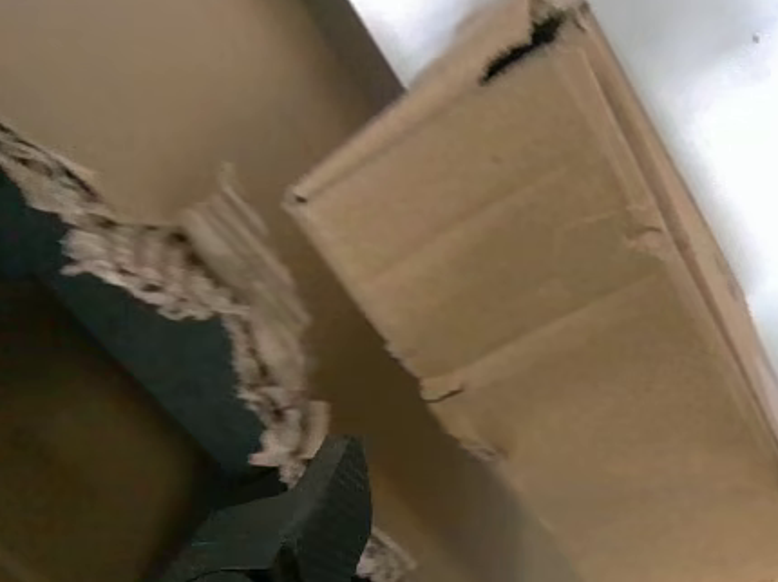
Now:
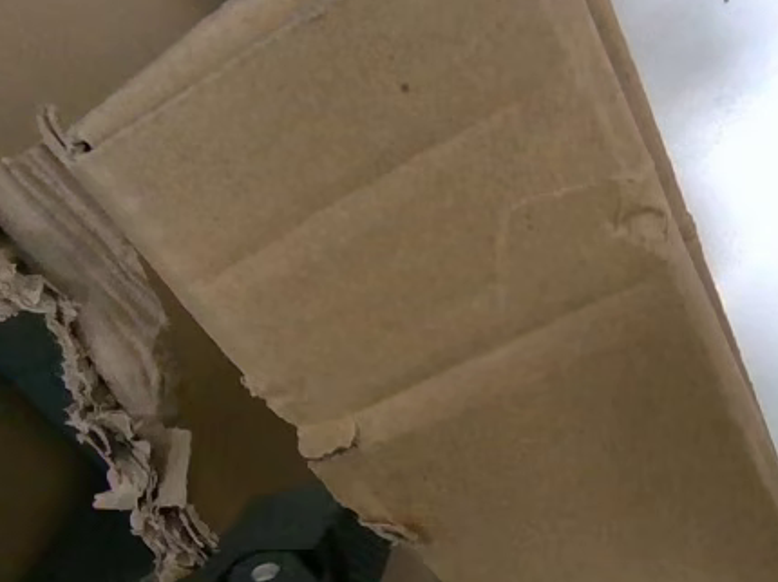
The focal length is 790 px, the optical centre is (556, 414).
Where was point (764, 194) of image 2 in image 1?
out of view
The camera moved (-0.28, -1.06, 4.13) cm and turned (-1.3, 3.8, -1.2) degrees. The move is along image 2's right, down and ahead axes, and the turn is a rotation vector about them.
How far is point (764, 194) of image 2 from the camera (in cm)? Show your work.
In image 1: out of view, so can't triangulate
Depth by eye ≈ 36.5 cm
